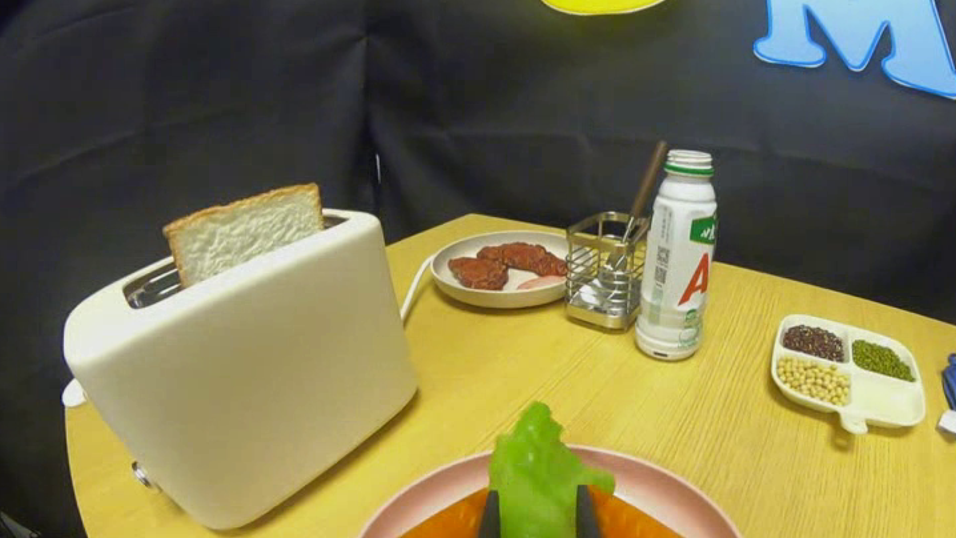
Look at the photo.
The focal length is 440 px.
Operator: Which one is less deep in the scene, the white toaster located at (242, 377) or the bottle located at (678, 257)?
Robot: the white toaster
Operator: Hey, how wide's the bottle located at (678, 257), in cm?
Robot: about 5.5 centimeters
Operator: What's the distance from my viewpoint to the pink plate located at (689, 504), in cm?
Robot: about 22.5 centimeters
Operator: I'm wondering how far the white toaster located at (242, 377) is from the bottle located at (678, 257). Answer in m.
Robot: about 0.326 meters
